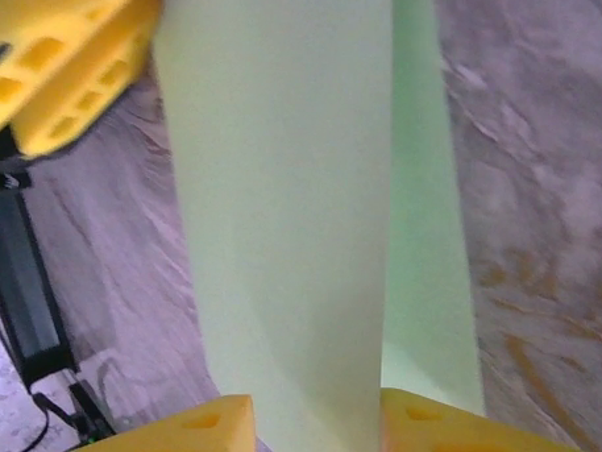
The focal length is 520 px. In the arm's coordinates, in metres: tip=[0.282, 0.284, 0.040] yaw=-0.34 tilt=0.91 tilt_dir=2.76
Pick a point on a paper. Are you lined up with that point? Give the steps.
Paper: pixel (274, 54)
Where the gripper would land, going straight down: (402, 361)
Offset right in the image ≈ -0.038 m
Offset up in the image ≈ 0.059 m
Image right, in the arm's axes = (cos(yaw), sin(yaw)) = (cos(-0.34), sin(-0.34)) = (0.943, -0.333)
Image up, in the arm's axes = (-sin(yaw), cos(yaw)) = (0.333, 0.943)
Move = offset right × image right + offset up × image up = -0.038 × (0.943, -0.333) + 0.059 × (0.333, 0.943) = (-0.016, 0.068) m
Target = tip + move = (0.282, 0.284) + (-0.016, 0.068) = (0.266, 0.352) m
Length of the move = √((-0.016)² + 0.068²) = 0.070 m
Lined up (within 0.02 m)? 0.070 ≥ 0.02, so no
